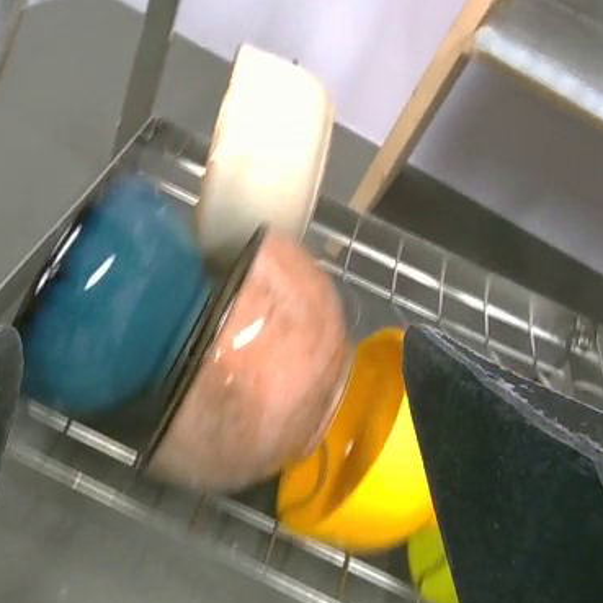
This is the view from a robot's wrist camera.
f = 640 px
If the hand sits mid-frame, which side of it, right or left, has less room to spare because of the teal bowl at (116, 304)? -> left
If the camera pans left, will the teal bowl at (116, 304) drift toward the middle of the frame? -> yes
